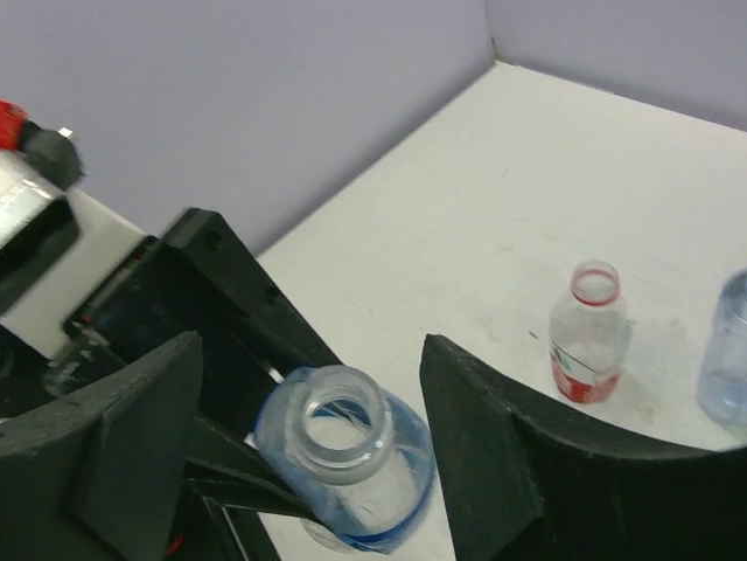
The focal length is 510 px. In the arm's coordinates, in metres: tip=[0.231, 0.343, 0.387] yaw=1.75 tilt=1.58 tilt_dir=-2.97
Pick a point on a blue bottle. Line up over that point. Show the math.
Blue bottle: at (343, 438)
Spot straight below the gripper: (334, 371)
Offset right in the image ~ -0.001 m
Offset up in the image ~ -0.018 m
Image right, in the arm's axes = (cos(yaw), sin(yaw)) = (cos(1.75), sin(1.75)) = (-0.178, 0.984)
Image up, in the arm's axes = (-sin(yaw), cos(yaw)) = (-0.984, -0.178)
Move = offset right * image right + offset up * image up = -0.001 * (-0.178, 0.984) + (-0.018) * (-0.984, -0.178) = (0.018, 0.002) m
Goal = tip + move = (0.231, 0.343) + (0.018, 0.002) = (0.249, 0.345) m
Distance to move = sqrt(0.018**2 + 0.002**2) = 0.018 m
Lined up already (within 0.02 m)? 0.018 < 0.02, so yes
